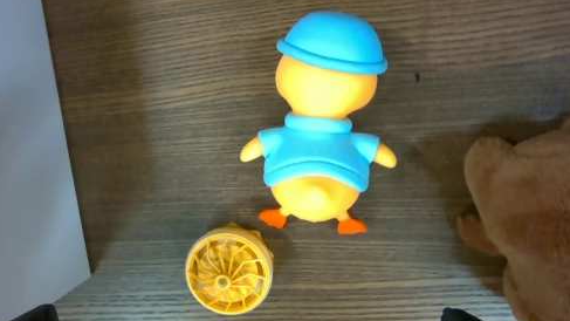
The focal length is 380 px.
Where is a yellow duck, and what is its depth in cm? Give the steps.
Position in the image: (321, 156)
Edge pixels: (297, 217), (365, 22)
Span in the image = √((365 - 297)² + (217 - 22)²) = 207 px
Physical span ≈ 9.8 cm
Distance from the camera = focal length · physical span / span in the image = 380 · 9.8 / 207 = 18.0 cm
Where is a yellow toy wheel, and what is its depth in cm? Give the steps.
Position in the image: (229, 257)
Edge pixels: (229, 225), (229, 314)
Span in the image = 314 - 225 = 89 px
Physical span ≈ 5.2 cm
Distance from the camera = focal length · physical span / span in the image = 380 · 5.2 / 89 = 22.2 cm
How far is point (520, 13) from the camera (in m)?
0.200
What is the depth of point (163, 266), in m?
0.250
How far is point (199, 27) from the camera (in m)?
0.223
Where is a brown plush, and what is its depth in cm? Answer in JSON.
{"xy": [548, 182], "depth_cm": 15.3}
